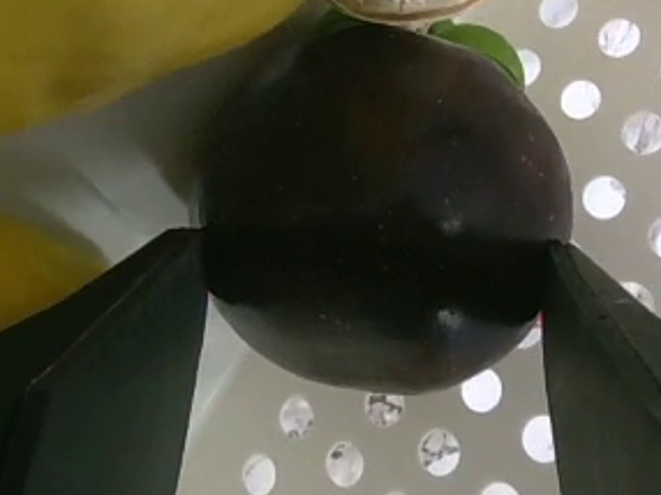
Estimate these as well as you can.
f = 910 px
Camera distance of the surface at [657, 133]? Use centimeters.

16.9 centimeters

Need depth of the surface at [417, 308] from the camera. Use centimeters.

12.8 centimeters

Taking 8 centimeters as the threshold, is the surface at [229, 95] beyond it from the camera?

yes

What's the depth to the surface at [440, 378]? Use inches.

5.5 inches

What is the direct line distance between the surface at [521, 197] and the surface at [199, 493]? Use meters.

0.113 meters

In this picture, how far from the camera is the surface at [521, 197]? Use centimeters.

13.0 centimeters

